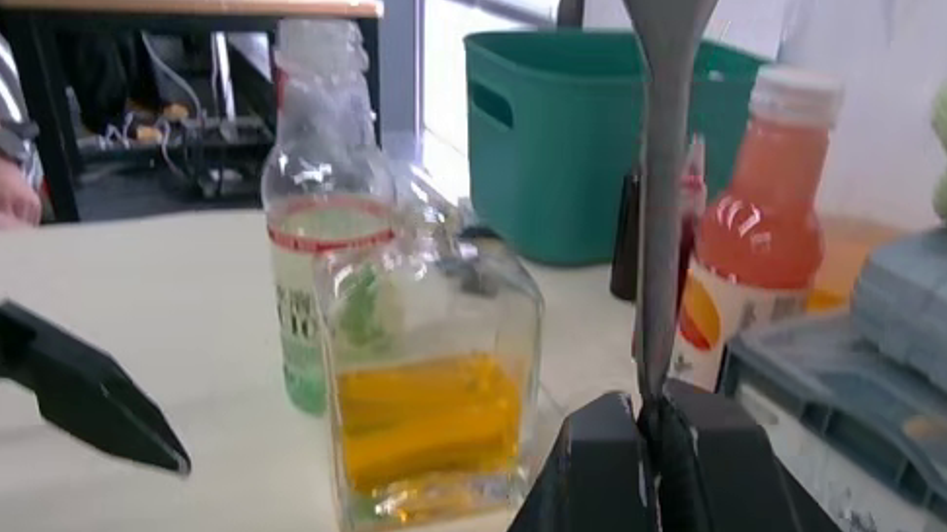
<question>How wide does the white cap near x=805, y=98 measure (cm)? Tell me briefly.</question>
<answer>Measured across, the white cap near x=805, y=98 comes to 2.4 cm.</answer>
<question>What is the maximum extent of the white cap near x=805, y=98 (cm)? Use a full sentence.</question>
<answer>The object referred to as the white cap near x=805, y=98 is roughly 3.8 cm long.</answer>
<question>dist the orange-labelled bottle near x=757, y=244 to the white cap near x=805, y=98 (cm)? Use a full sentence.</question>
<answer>The orange-labelled bottle near x=757, y=244 and the white cap near x=805, y=98 sit about 6.7 cm from each other.</answer>
